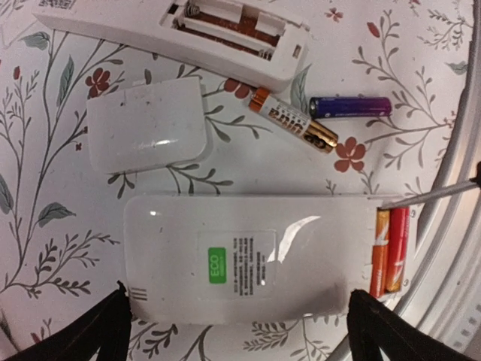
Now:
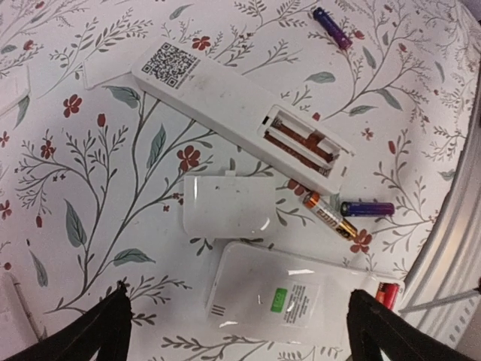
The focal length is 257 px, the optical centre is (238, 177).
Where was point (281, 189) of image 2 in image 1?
[215, 93]
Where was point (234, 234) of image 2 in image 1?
[151, 160]
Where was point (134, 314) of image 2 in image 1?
[68, 283]
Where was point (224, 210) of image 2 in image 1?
[133, 131]
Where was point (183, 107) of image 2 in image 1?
[82, 27]
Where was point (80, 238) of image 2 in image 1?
[8, 202]
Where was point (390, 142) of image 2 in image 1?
[370, 24]
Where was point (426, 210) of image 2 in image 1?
[439, 111]
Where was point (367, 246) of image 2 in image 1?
[360, 161]
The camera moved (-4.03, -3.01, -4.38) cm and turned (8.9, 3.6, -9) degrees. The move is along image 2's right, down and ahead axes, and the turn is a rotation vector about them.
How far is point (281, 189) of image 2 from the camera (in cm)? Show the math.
Match in image 1: (215, 93)
Lens distortion: small
With the camera's turn undone = (215, 93) rotated by (-8.9, -3.6, 9) degrees = (210, 131)
Disparity in x = 210 - 281 = -71 px
Pixels from centre = 210 - 238 = -28 px
Depth = (focal length · move right - pixels from centre · move ahead) / disparity = (257 · (-4.03) - (-28) · (-4.38)) / (-71) = (-1035.71 - 122.64) / (-71) = -1158.35 / (-71) = 16.3 cm
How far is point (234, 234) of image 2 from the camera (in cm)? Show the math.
Match in image 1: (151, 160)
Lens distortion: small
With the camera's turn undone = (151, 160) rotated by (-8.9, -3.6, 9) degrees = (134, 185)
Disparity in x = 134 - 234 = -100 px
Pixels from centre = 134 - 238 = -104 px
Depth = (focal length · move right - pixels from centre · move ahead) / disparity = (257 · (-4.03) - (-104) · (-4.38)) / (-100) = (-1035.71 - 455.52) / (-100) = -1491.23 / (-100) = 14.9 cm
